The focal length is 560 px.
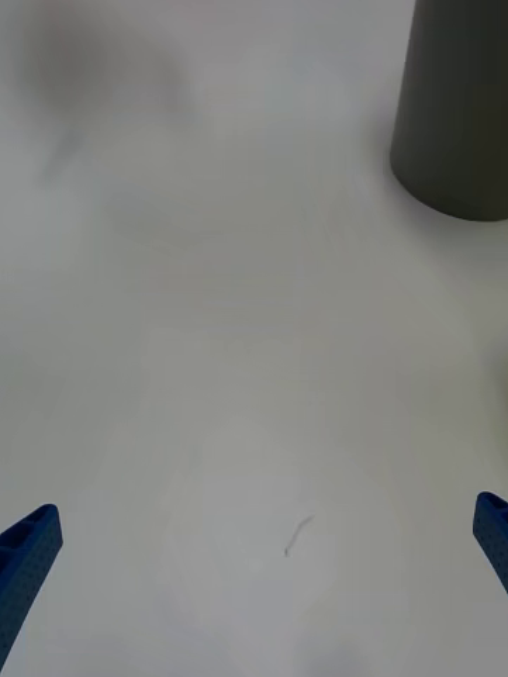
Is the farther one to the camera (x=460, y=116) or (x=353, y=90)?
(x=353, y=90)

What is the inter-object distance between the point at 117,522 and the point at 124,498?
0.052ft

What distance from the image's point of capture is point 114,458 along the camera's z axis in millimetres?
373

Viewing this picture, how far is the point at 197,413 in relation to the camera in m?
0.397

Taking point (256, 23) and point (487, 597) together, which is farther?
point (256, 23)

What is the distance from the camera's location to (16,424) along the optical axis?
0.378 m

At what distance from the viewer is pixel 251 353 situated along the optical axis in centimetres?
42.8

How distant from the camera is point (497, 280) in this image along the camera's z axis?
47.8cm

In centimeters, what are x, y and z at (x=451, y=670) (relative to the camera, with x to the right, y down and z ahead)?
(11.5, 19.3, 30.9)

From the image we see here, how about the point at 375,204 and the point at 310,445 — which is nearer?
the point at 310,445

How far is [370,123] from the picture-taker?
0.594 metres

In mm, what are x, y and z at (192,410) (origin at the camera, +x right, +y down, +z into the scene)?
(-44, 52, 397)

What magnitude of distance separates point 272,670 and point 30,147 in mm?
494

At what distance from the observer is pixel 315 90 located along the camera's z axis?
2.039ft

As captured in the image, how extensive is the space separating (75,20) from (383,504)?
653 mm

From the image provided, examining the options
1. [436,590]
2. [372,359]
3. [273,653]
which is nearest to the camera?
[273,653]

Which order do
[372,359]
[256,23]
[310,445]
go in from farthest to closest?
[256,23] → [372,359] → [310,445]

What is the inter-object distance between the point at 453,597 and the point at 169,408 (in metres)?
0.224

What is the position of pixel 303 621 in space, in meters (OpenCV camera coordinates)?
(0.029, 0.169, 0.322)

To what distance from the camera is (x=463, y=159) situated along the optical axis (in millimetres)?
466

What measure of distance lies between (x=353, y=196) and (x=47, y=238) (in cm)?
28.1

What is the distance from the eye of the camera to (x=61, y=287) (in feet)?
1.470

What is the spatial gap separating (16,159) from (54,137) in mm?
47
